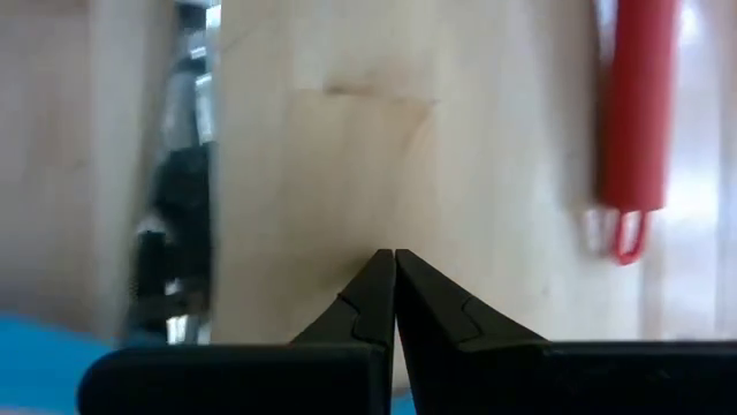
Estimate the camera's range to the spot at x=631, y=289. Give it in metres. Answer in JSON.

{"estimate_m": 0.136}

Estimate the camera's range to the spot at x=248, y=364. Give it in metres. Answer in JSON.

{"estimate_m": 0.035}

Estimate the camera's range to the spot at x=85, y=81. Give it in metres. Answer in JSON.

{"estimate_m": 0.087}

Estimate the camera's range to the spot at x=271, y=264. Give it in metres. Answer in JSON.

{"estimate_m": 0.099}

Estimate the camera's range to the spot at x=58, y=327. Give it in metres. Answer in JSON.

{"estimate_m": 0.086}

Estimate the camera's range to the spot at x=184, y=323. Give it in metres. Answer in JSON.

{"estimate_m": 0.093}

